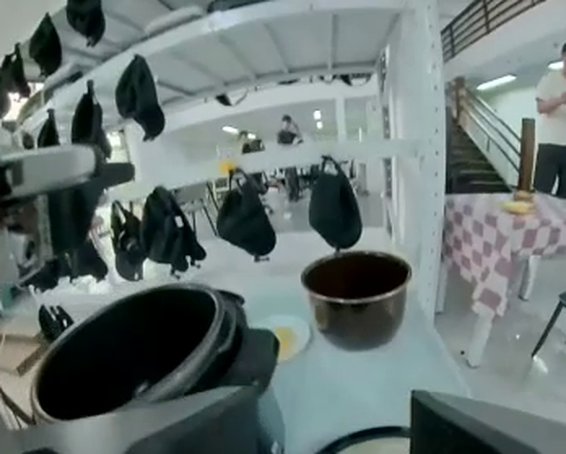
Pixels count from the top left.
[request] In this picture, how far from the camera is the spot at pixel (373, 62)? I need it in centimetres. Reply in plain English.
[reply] The camera sees the spot at pixel (373, 62) at a depth of 105.8 cm.
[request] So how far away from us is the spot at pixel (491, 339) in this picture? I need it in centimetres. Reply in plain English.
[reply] From the viewpoint of this photo, the spot at pixel (491, 339) is 99.4 cm away.
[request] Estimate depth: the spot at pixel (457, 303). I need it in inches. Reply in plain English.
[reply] The spot at pixel (457, 303) is at a depth of 54.5 in.
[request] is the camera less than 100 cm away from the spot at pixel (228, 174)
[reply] Yes.
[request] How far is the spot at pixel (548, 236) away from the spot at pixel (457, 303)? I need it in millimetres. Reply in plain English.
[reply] Between the spot at pixel (548, 236) and the spot at pixel (457, 303), the distance is 961 mm.
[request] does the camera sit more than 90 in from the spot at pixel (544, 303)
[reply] No.
